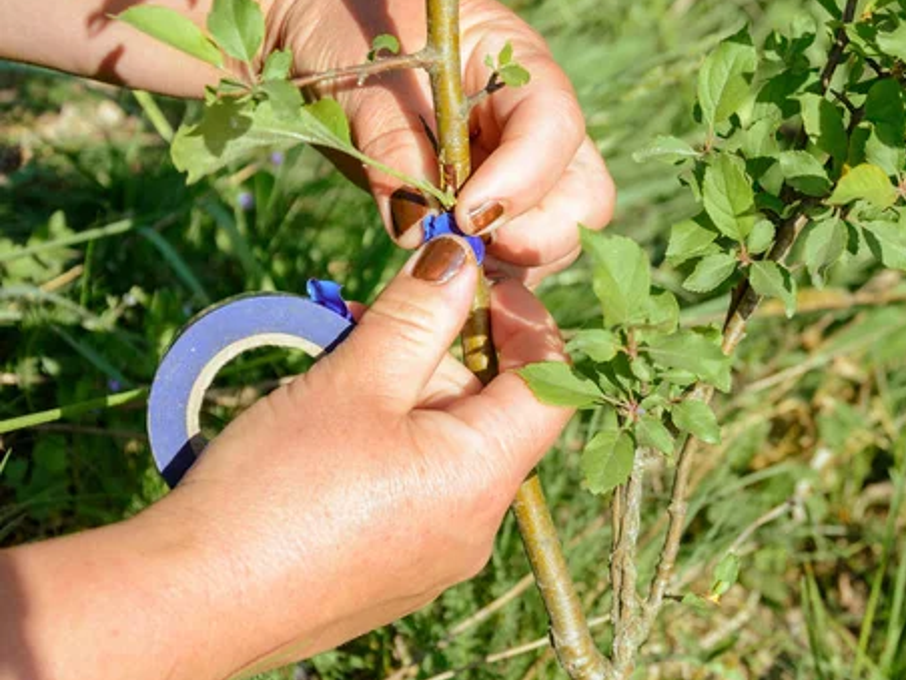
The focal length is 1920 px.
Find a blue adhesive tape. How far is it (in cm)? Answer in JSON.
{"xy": [223, 348], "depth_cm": 56.8}
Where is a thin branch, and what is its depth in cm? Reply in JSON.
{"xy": [630, 572], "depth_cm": 58.2}
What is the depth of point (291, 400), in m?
0.550
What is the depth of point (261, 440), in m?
0.541
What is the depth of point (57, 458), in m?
0.734
